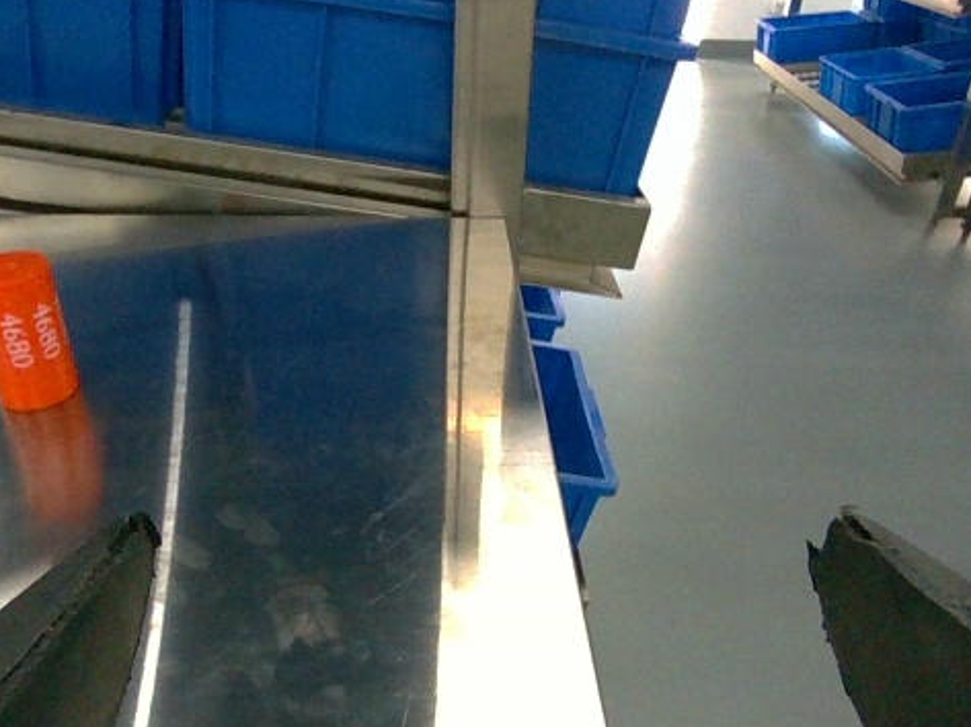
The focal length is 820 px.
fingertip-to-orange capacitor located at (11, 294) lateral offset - 228 mm left
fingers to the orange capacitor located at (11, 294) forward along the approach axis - 322 mm
